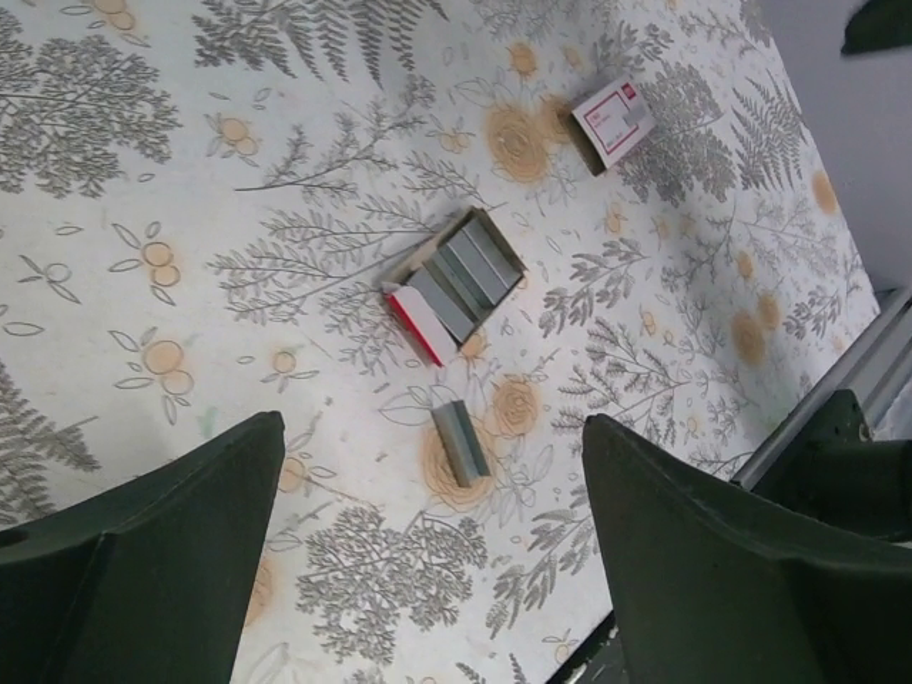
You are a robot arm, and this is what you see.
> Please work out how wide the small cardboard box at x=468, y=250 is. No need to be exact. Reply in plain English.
A grasp on the small cardboard box at x=468, y=250 requires a jaw opening of about 0.04 m.
